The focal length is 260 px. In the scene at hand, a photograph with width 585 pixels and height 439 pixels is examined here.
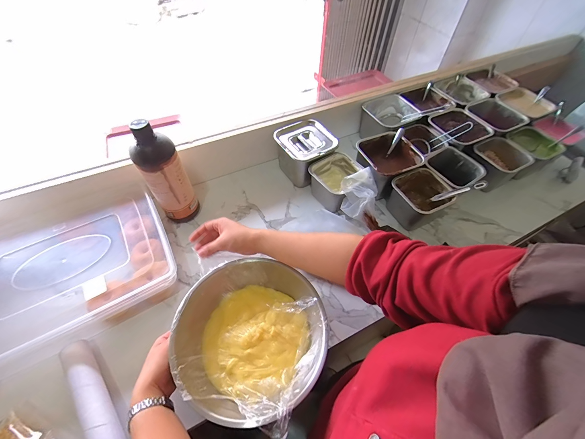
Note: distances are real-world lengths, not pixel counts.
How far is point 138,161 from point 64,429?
0.442 m

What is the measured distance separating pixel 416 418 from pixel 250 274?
0.338 metres

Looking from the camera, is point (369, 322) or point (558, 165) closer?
point (369, 322)

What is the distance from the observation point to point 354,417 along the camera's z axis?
0.245 m

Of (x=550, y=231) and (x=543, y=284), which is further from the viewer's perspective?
(x=550, y=231)

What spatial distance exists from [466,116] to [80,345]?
1.002 meters

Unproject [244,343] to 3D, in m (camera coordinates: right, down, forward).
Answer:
(-0.079, 0.206, 0.431)

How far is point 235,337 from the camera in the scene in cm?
43.9

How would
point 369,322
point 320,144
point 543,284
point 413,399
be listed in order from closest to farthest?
point 543,284 → point 413,399 → point 369,322 → point 320,144

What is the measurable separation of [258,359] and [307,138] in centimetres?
52.5

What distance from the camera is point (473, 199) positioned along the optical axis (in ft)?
2.145

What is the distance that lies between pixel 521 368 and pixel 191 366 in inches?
15.64

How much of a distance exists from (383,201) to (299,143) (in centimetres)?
26.4

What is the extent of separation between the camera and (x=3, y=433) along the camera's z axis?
38.3cm

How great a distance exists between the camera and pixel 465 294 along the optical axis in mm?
253

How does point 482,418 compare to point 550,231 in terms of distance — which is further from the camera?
point 550,231

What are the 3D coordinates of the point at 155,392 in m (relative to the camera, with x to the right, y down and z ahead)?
(-0.189, 0.239, 0.359)

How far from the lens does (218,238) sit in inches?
18.69

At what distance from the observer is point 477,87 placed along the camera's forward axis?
0.761 m

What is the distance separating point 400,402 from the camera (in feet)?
0.738

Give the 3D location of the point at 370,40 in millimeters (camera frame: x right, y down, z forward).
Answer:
(519, -1193, 1726)

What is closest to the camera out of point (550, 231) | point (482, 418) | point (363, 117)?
point (482, 418)

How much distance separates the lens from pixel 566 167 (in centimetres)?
69.8
